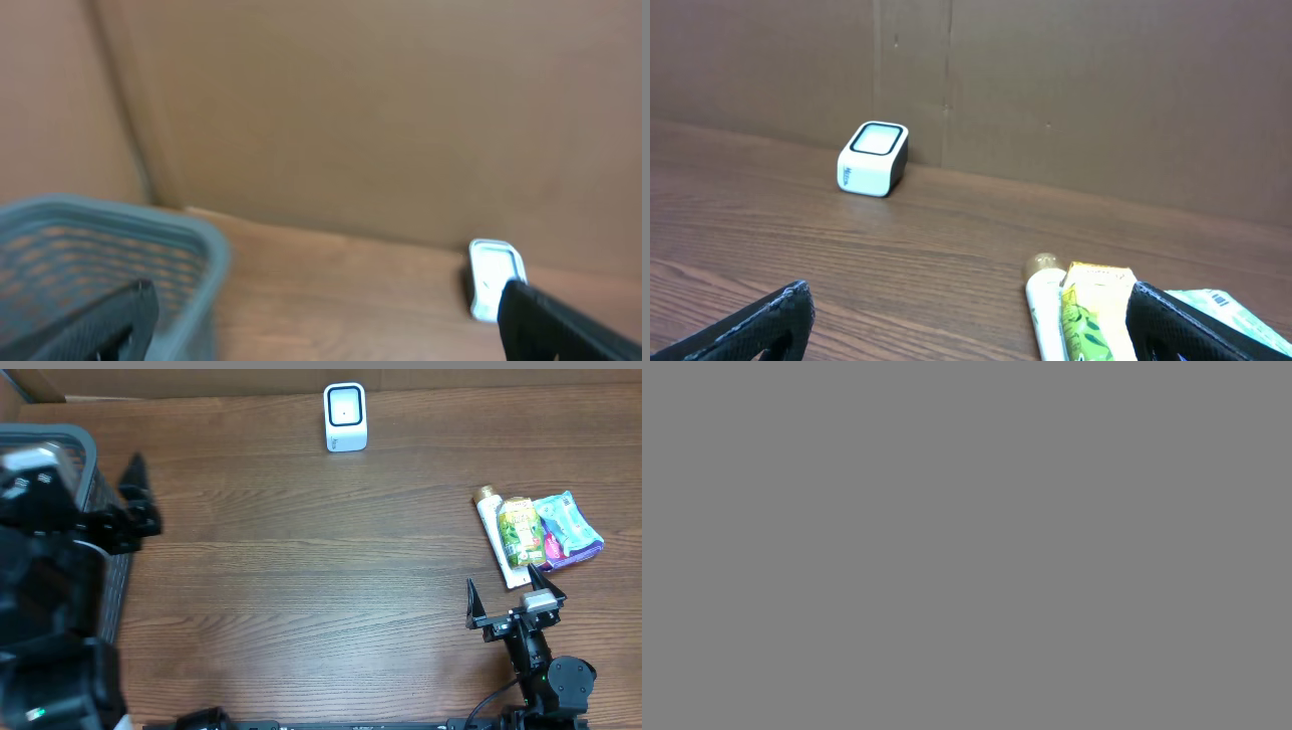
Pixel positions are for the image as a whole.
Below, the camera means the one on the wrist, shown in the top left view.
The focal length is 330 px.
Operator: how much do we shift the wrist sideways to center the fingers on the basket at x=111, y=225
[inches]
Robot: left by 10.1
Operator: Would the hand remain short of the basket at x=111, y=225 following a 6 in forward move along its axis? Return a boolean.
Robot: True
